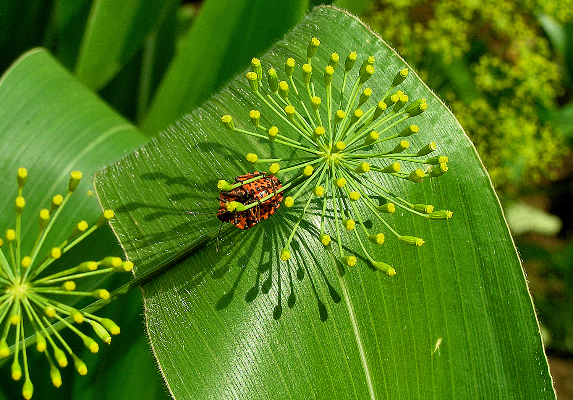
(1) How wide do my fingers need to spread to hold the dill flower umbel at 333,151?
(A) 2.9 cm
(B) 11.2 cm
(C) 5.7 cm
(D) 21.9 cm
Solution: (A) 2.9 cm
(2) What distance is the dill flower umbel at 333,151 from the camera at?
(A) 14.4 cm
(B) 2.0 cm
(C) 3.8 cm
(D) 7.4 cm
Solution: (D) 7.4 cm
